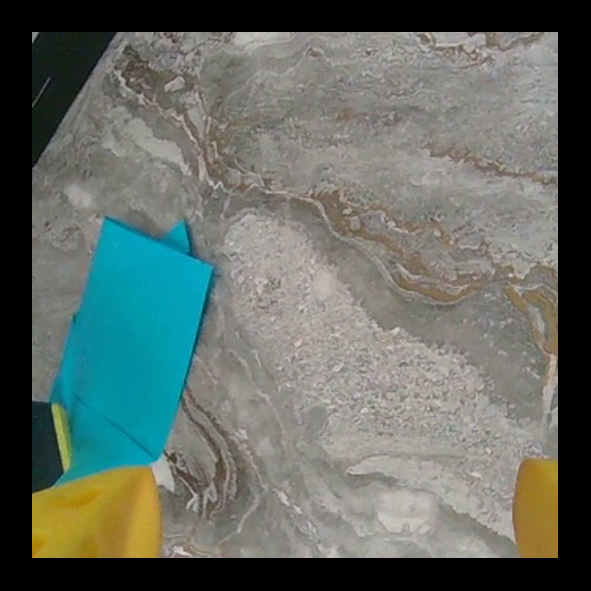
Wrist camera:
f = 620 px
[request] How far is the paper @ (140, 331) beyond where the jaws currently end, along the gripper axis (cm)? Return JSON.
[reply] {"result_cm": 20.1}
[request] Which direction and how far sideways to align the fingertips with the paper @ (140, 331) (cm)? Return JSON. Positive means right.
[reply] {"right_cm": -9.8}
